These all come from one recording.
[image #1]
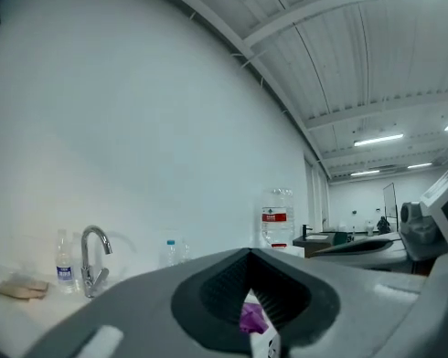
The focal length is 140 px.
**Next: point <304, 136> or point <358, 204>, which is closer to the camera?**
Point <304, 136>

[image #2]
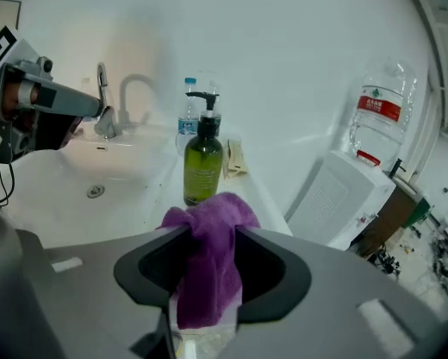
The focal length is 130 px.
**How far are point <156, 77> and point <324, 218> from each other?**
91 centimetres

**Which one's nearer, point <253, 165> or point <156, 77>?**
Point <156, 77>

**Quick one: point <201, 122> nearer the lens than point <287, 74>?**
Yes

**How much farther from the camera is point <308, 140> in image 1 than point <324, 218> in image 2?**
204 centimetres

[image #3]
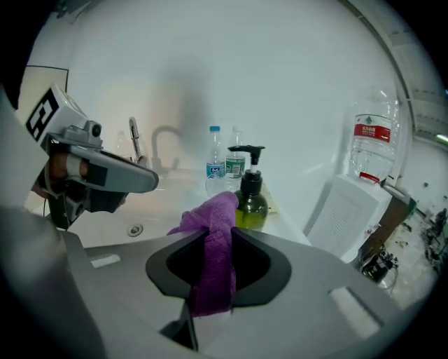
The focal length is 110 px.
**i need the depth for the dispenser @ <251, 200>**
13 centimetres

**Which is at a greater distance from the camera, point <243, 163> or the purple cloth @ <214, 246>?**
Point <243, 163>

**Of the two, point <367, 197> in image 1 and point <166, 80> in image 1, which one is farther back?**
Point <367, 197> in image 1

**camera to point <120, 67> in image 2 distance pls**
28 centimetres

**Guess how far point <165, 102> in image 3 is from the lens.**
34 centimetres

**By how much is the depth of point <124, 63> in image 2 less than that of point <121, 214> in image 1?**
22 centimetres

